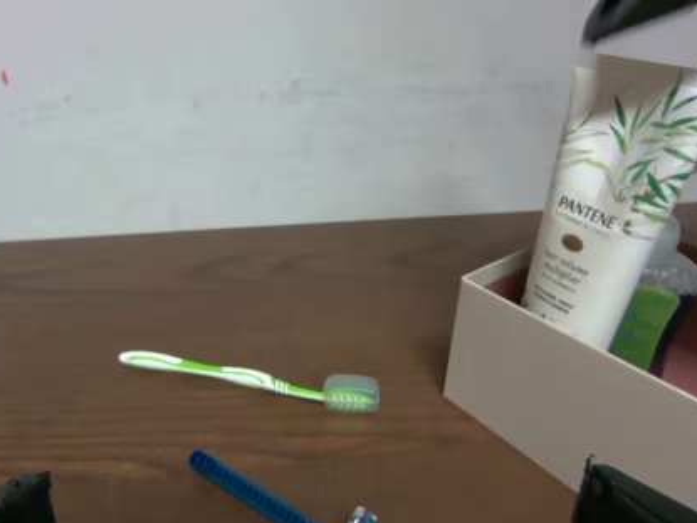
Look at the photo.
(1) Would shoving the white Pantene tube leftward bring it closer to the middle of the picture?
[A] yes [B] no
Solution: A
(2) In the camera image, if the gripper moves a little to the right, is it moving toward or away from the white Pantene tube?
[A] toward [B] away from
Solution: A
